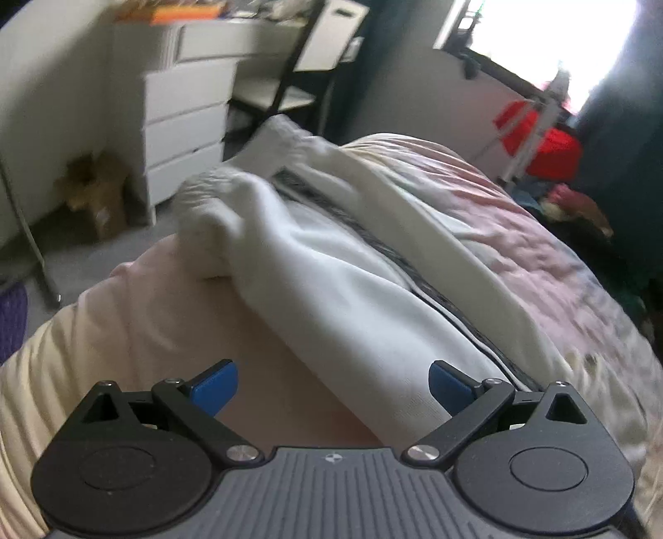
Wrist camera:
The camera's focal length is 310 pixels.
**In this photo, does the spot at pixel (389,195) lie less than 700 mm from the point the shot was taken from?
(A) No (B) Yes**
(B)

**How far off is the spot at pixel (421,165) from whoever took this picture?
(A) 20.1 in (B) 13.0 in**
(A)

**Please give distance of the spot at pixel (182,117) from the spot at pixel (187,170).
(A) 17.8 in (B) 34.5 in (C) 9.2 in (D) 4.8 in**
(C)

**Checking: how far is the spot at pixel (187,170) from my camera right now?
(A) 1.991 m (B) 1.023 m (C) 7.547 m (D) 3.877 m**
(B)

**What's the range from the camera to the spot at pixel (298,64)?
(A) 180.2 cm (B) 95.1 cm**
(B)

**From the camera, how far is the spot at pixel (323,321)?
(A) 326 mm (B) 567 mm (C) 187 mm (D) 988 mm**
(C)

